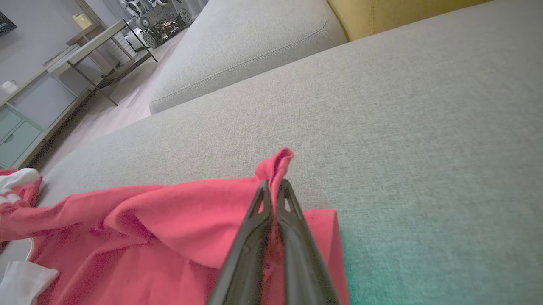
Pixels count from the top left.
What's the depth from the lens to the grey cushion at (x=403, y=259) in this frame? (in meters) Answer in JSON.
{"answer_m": 0.117}
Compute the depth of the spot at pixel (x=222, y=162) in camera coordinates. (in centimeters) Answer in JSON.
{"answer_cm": 21.7}
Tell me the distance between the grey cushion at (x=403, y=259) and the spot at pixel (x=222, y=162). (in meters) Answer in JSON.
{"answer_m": 0.172}
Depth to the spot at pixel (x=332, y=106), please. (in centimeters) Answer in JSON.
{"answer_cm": 20.6}
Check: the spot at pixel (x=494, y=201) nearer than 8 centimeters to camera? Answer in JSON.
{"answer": false}
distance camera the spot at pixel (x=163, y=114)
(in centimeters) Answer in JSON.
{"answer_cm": 37.8}
